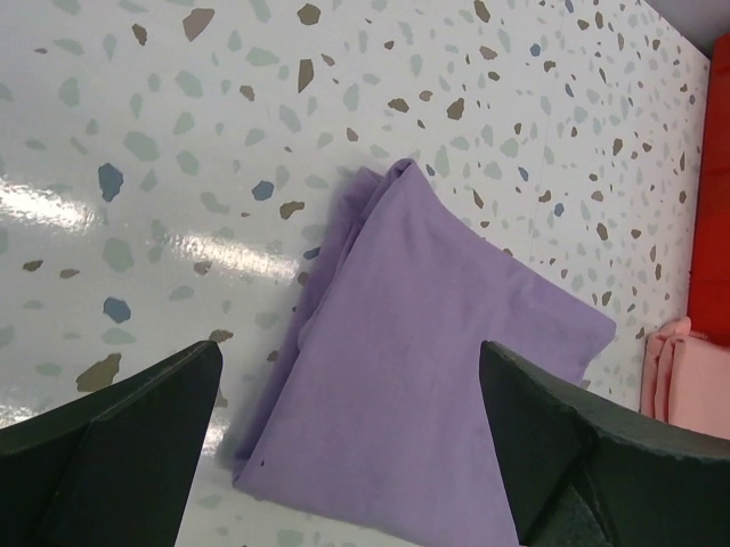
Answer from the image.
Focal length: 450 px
Estimate the distance from the fingertips to the lavender cloth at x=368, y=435. (in inches)
6.3
